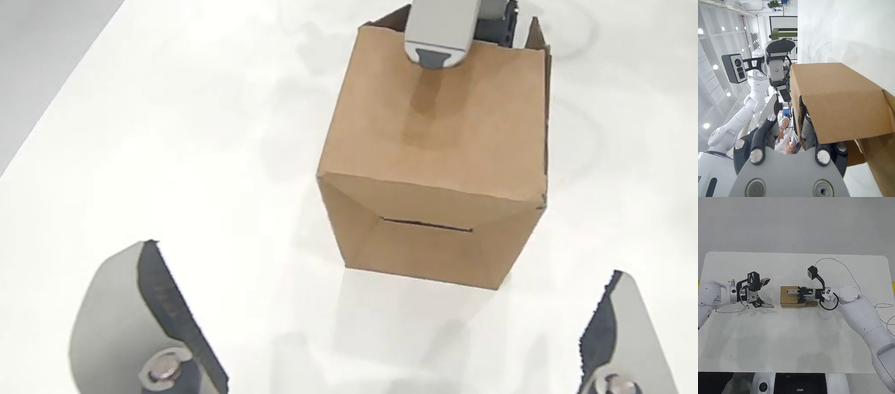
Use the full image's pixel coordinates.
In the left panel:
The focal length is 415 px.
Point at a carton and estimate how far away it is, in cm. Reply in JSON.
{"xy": [440, 156], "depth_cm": 15.0}
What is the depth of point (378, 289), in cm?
21.1
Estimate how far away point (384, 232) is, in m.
0.178
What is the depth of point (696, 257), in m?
0.221
